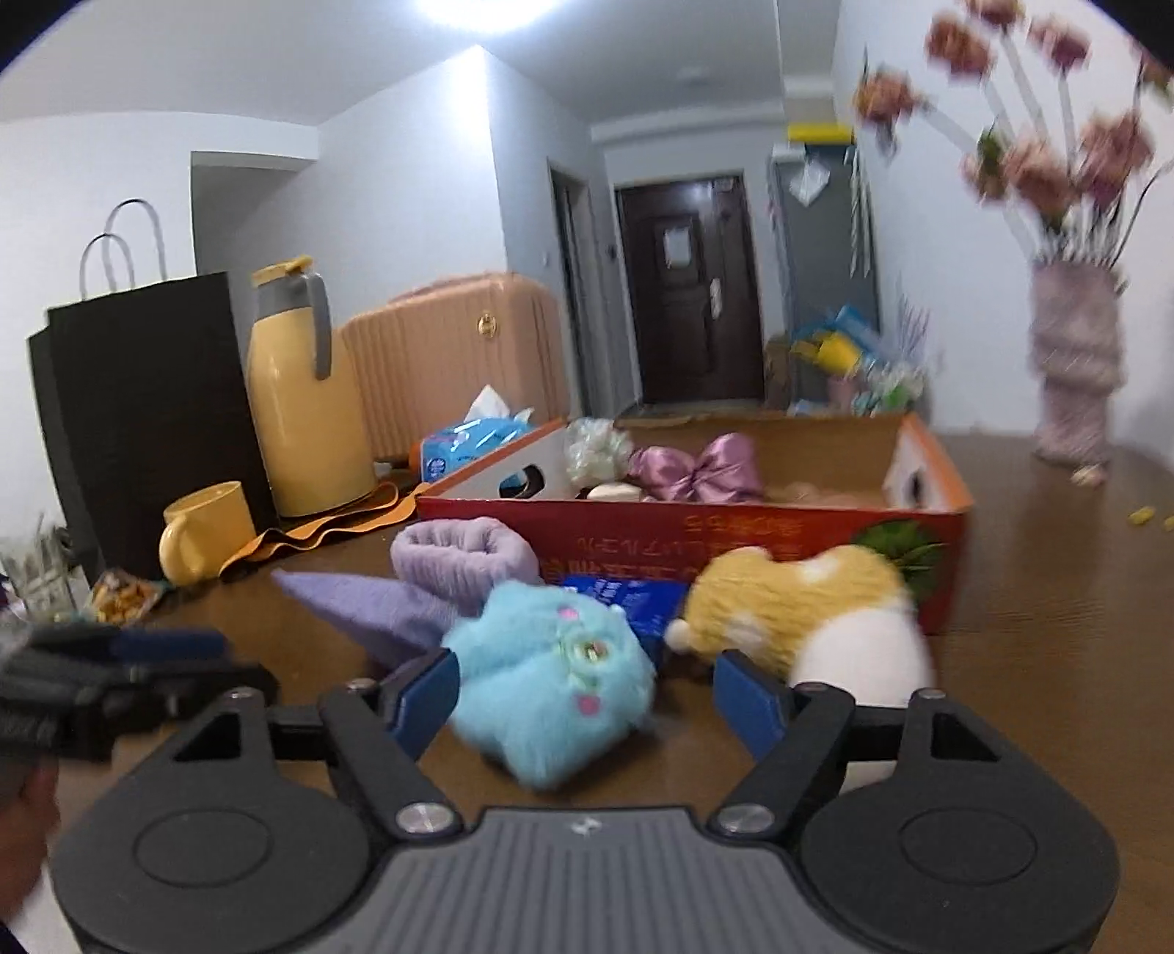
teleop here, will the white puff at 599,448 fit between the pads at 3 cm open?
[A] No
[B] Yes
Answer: A
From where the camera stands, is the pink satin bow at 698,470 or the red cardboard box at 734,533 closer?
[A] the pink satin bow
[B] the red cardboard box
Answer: B
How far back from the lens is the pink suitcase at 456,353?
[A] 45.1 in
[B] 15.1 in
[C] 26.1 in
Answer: C
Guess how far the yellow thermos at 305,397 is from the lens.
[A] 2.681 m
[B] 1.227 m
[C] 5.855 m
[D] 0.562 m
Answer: D
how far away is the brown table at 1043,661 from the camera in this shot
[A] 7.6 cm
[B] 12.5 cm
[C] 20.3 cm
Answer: C
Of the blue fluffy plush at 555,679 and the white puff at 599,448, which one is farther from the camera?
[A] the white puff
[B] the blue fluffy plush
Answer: A
